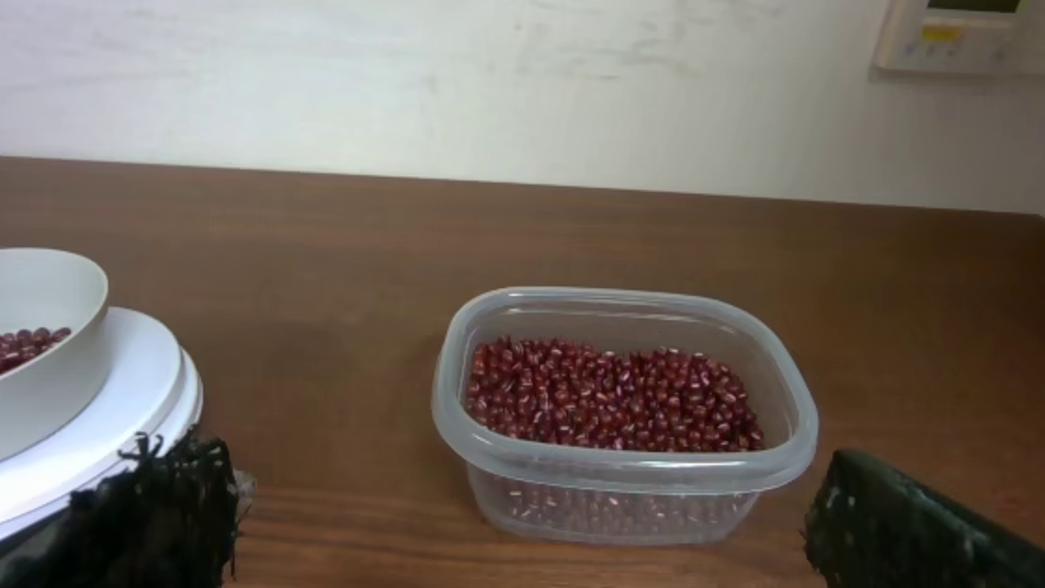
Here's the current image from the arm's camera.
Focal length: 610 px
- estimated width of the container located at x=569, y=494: 15.5cm
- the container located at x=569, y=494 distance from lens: 24.1cm
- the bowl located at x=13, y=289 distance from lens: 29.8cm
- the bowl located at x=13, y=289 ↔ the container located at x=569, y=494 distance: 29.0cm
